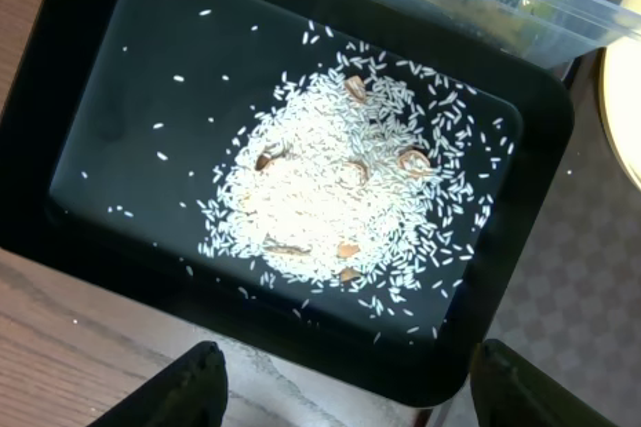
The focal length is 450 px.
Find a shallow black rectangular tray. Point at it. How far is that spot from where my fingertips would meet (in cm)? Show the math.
Where the fingertips would meet: at (340, 364), depth ≈ 9.5 cm
Shallow black rectangular tray: at (33, 223), depth ≈ 25.5 cm
Ahead = object depth − fingertip depth = 25.5 − 9.5 = 16.0 cm
Right of the fingertips ≈ -17.8 cm
Down from the fingertips ≈ -2.4 cm
Total distance = √(ahead² + right² + down²) = √(16.0² + (-17.8)² + (-2.4)²) = 24.1 cm
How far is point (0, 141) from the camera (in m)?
0.225
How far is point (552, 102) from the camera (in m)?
0.235
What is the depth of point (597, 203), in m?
0.266
